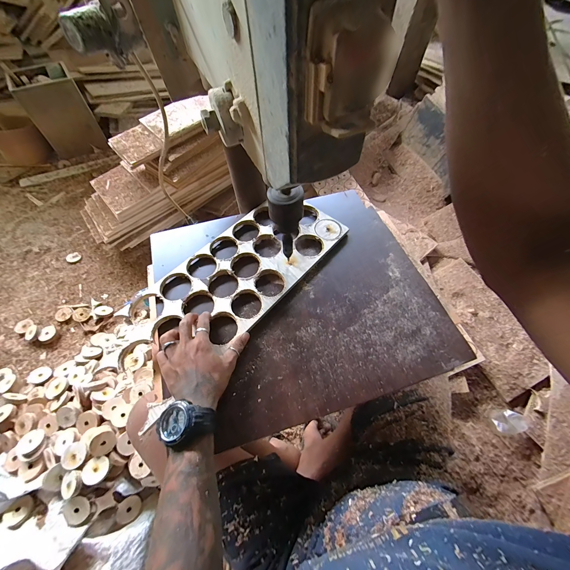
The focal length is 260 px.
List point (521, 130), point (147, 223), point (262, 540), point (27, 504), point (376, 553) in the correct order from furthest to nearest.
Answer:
point (147, 223) → point (27, 504) → point (262, 540) → point (376, 553) → point (521, 130)

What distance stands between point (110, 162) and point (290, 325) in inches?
60.23

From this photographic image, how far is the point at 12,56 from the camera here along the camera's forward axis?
1631 millimetres

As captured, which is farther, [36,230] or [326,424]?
[36,230]

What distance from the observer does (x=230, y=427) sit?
35.8 centimetres

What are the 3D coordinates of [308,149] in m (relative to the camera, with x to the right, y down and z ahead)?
(0.018, -0.100, 0.191)

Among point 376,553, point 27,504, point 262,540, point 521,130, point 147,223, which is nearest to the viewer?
point 521,130

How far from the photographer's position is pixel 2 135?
1.293m

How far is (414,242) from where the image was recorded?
1.009m

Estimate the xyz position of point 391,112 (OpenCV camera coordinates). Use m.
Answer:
(0.609, -0.988, 1.476)

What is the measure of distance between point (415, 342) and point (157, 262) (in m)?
0.502

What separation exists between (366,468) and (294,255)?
386 millimetres

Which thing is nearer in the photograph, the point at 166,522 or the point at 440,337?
the point at 166,522

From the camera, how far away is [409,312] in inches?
18.23

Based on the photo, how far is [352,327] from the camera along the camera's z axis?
0.446 m

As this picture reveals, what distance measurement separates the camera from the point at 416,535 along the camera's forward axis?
0.828ft

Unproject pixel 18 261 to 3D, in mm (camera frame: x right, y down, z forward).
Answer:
(-1096, -95, 1061)

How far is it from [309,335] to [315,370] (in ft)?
0.187

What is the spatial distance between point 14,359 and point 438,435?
122.2 centimetres

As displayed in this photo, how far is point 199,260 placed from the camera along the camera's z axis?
52.0 cm

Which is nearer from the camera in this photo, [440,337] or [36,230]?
[440,337]

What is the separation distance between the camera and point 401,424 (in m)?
0.485

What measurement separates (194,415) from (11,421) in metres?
0.797
